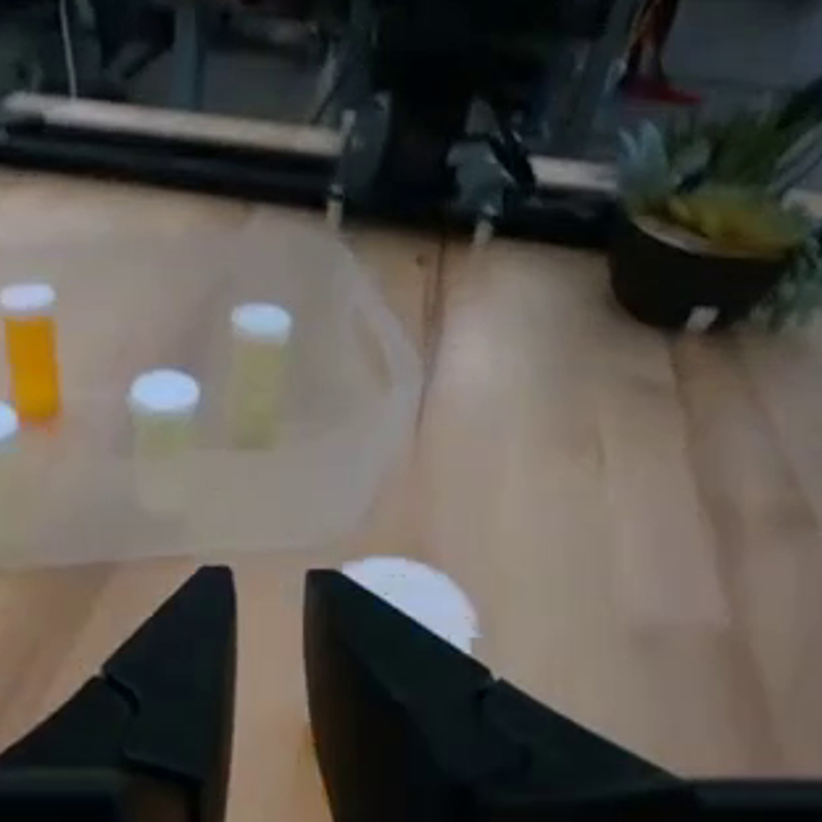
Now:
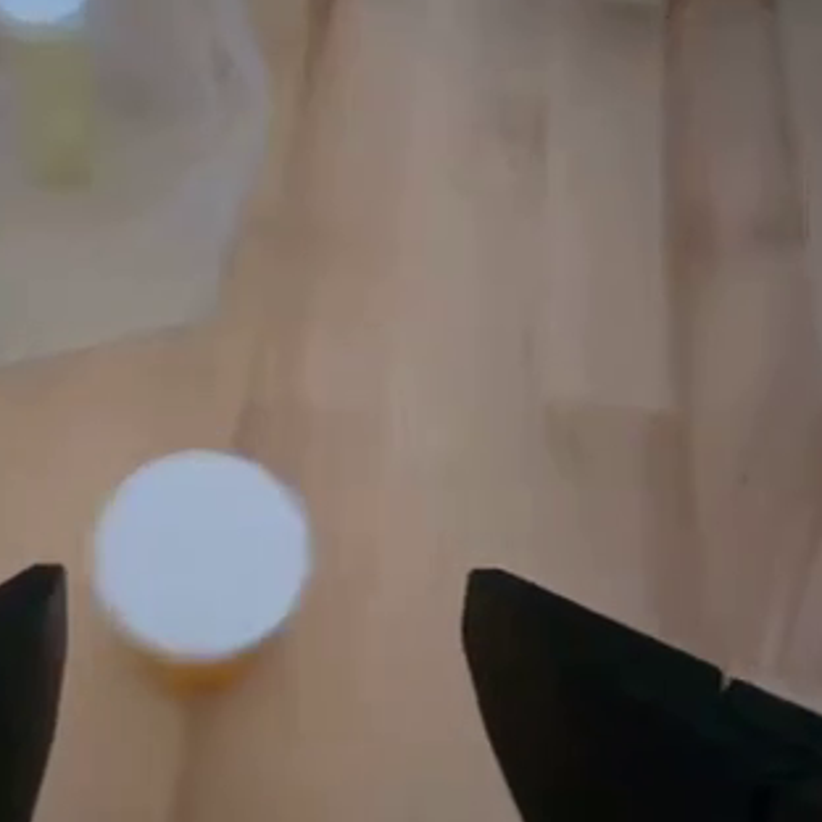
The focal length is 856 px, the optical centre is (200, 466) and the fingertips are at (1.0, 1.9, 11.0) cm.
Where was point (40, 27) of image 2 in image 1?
[261, 336]
